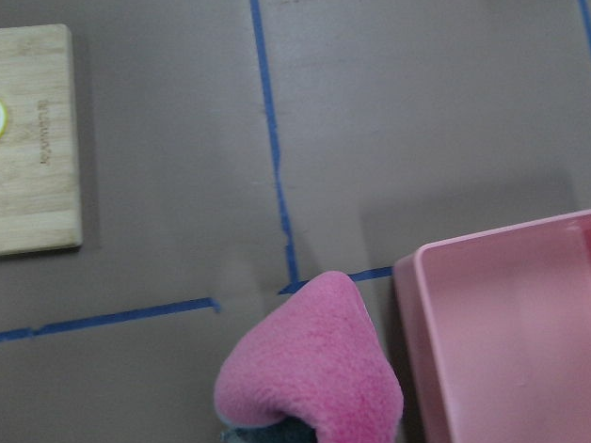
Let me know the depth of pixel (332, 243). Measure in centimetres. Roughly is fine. ~47 cm
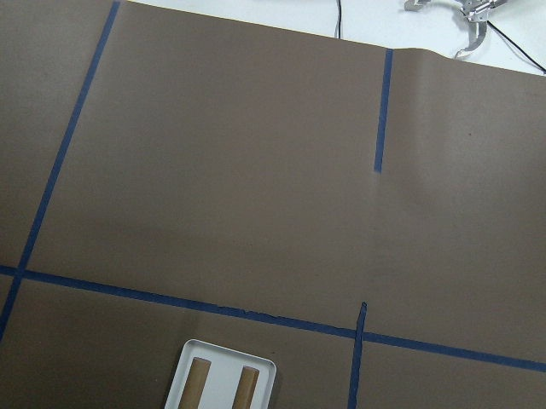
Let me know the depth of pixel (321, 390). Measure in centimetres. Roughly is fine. ~44 cm
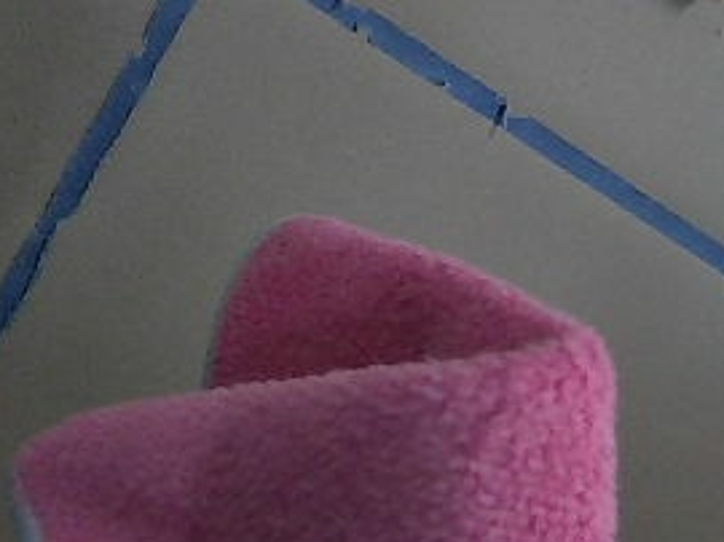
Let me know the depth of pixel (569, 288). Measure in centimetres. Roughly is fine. ~49 cm
